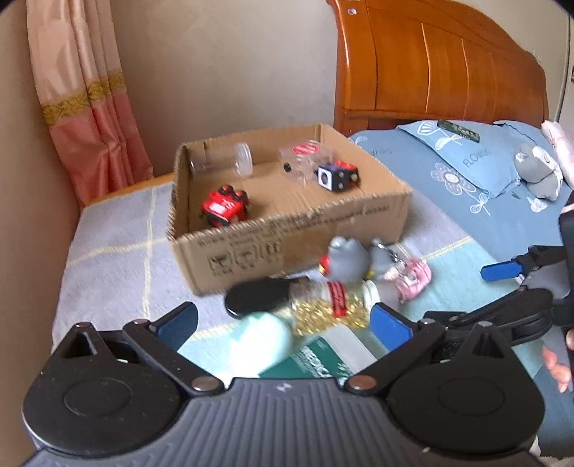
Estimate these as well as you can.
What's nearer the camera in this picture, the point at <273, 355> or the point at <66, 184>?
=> the point at <273, 355>
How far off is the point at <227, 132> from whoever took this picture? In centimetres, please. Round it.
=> 94 centimeters
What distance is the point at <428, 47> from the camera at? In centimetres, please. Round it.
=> 71 centimeters
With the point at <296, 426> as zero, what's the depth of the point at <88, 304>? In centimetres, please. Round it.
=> 20 centimeters
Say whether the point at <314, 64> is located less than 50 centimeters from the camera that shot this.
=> nope
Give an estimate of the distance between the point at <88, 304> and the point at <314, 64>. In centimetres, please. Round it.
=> 100 centimeters
